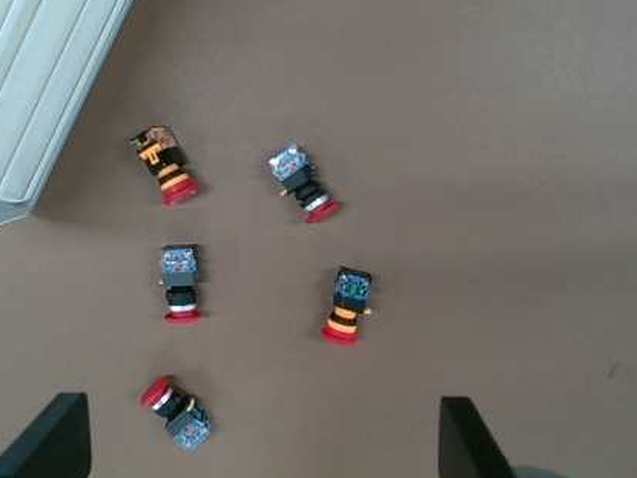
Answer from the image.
**Question:** In this photo, does the red-capped buttons located at (183, 418) lie less than 150cm from the point the shot was taken from?
**Answer:** yes

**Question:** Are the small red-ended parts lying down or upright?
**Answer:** Lying on their sides

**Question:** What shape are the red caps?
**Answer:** Round, like discs

**Question:** Is the point at (287, 461) less than 100cm from the camera?
**Answer:** yes

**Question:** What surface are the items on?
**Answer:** They are on a plain, smooth grey-brown surface.

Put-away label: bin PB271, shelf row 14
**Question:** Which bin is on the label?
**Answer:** PB271

